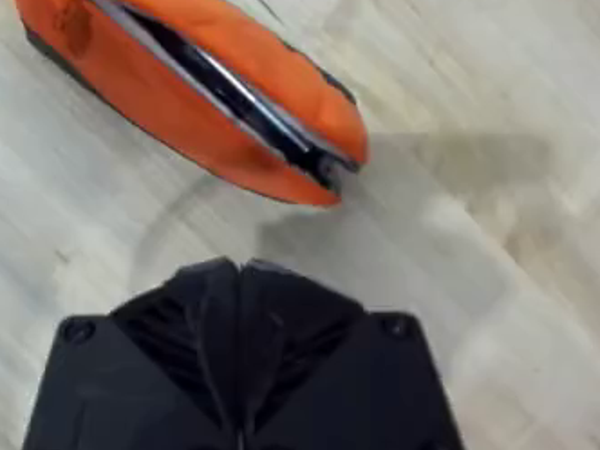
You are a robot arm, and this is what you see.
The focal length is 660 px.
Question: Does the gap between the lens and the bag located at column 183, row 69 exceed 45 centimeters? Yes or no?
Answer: no

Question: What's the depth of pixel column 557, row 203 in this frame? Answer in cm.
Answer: ~43.8 centimeters

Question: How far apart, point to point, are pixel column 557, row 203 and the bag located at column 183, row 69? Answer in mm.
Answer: ~256 millimeters

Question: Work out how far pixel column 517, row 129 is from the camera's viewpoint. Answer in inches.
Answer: ~17.0 inches

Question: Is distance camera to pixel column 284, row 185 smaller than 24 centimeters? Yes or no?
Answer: no

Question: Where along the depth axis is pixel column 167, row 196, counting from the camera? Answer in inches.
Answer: ~16.9 inches

